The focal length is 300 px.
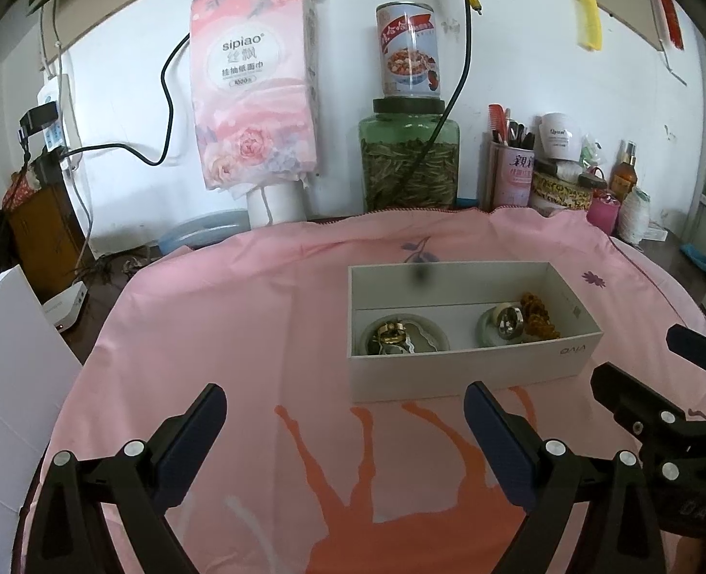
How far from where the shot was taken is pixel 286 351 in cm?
22.7

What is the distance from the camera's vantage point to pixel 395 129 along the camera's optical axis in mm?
294

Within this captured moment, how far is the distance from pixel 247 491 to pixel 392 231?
26.7 centimetres

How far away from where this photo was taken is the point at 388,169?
319 mm

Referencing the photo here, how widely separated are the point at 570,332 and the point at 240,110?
1.217 feet

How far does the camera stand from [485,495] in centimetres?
12.7

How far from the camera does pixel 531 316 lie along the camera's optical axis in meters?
0.205

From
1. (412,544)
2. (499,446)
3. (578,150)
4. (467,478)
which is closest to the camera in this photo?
(499,446)

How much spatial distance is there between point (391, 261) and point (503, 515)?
0.850 ft

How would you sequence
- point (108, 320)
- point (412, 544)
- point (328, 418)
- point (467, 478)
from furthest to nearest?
point (108, 320) → point (328, 418) → point (467, 478) → point (412, 544)

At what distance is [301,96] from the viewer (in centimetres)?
25.2

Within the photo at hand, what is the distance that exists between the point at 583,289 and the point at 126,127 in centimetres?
65.7

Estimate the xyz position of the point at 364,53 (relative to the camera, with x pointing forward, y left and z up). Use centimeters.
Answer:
(29.9, -1.7, 30.4)

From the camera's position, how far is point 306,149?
28.1 cm

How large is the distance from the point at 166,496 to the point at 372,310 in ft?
0.697

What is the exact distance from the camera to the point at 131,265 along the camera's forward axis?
1.168 ft

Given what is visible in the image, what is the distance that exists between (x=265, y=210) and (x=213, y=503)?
296 mm

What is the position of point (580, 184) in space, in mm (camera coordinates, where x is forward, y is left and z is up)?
(314, -324, 150)

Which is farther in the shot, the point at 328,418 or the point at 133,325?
the point at 133,325

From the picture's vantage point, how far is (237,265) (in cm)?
31.7

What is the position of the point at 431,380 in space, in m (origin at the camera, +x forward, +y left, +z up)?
(0.172, -0.048, -0.057)

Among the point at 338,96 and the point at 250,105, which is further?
the point at 338,96
